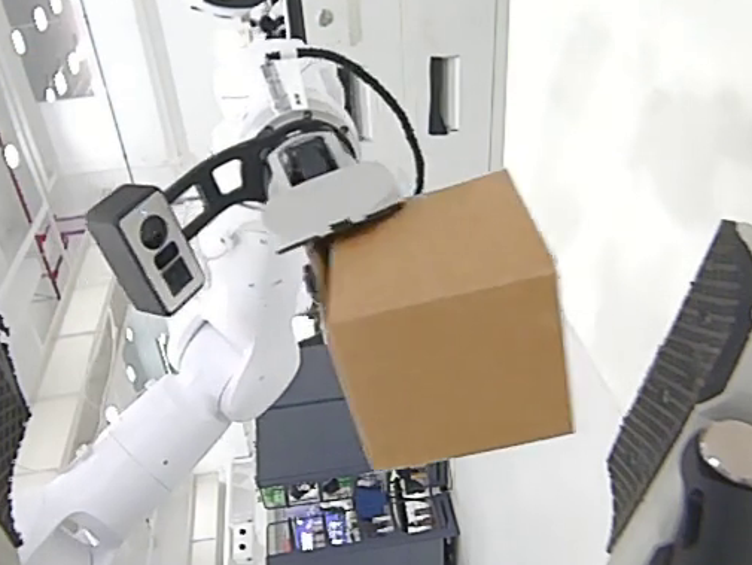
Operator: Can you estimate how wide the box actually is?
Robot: 8 cm
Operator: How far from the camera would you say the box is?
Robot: 24 cm
